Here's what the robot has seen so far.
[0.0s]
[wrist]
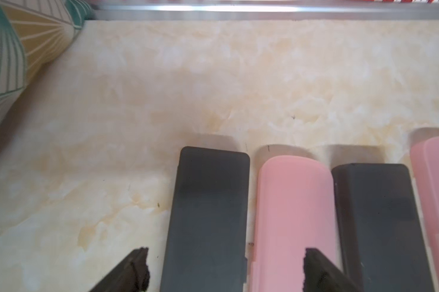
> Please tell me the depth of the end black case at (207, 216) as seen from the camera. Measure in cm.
17.8 cm
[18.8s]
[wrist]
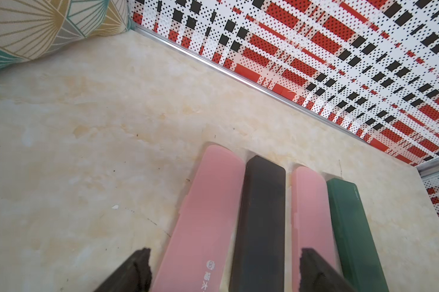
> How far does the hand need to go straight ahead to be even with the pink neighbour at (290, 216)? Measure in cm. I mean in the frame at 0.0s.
7.9 cm
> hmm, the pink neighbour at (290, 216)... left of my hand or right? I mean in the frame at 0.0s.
Right
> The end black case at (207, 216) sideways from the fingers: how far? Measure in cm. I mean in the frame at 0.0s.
1.4 cm to the left
